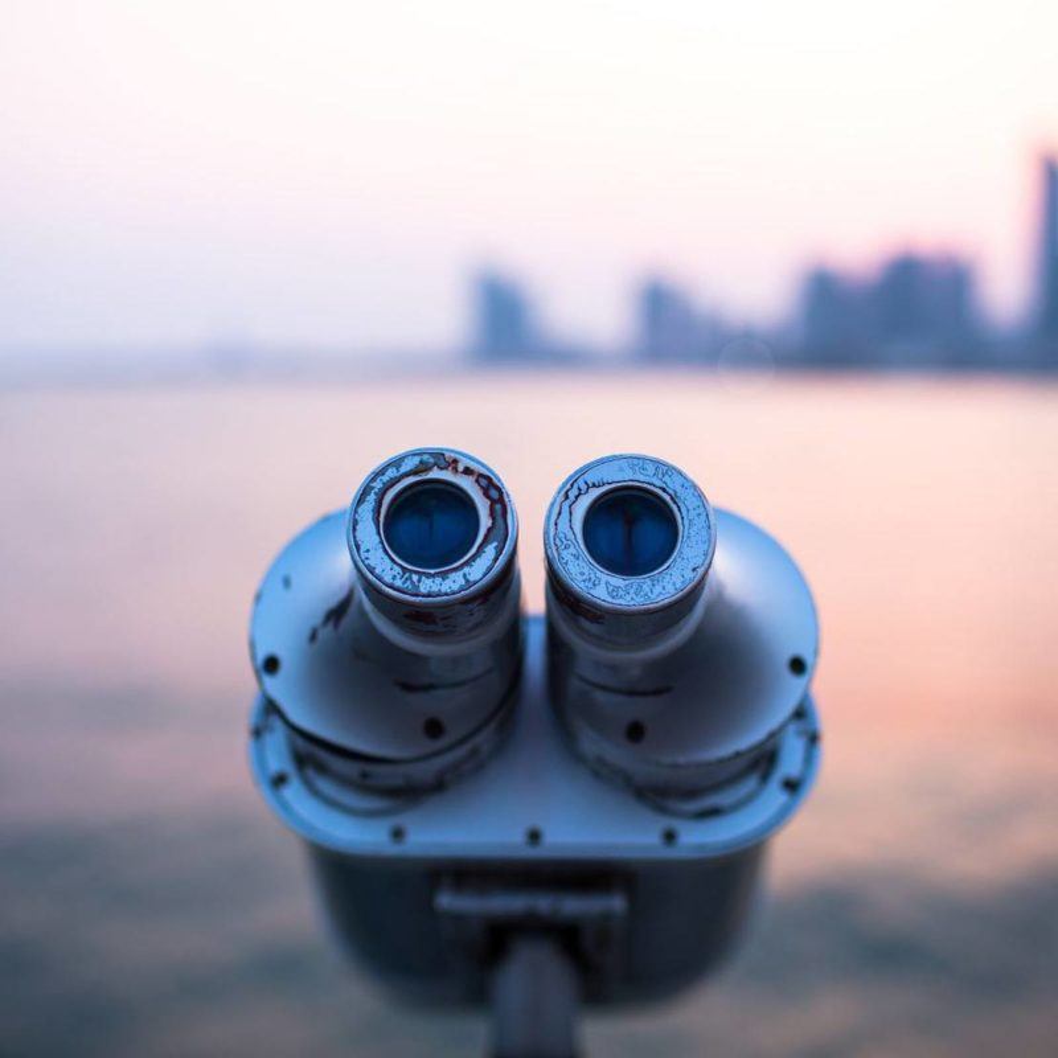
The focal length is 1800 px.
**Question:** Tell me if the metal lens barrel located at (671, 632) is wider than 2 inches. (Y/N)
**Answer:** Y

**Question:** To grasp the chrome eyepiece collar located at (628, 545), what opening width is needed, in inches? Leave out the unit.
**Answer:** 2.2

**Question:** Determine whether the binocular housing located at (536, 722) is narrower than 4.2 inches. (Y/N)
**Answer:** N

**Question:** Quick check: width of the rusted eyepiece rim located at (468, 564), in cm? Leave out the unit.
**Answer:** 5.6

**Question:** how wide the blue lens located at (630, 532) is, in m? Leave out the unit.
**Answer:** 0.032

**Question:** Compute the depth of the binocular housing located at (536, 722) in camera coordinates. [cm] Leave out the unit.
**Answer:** 70.8

